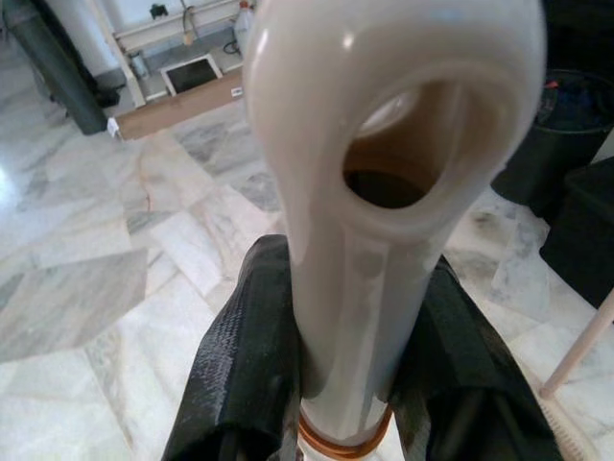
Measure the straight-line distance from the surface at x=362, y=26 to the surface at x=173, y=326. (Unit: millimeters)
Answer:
1026 mm
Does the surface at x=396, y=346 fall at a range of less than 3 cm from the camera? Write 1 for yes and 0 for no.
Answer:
0
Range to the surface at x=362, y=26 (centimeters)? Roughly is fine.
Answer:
5 cm
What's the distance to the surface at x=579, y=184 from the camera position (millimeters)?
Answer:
803 mm
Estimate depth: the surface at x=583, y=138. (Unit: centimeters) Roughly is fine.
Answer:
87 cm
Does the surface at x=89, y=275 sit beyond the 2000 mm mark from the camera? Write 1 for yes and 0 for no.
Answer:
0
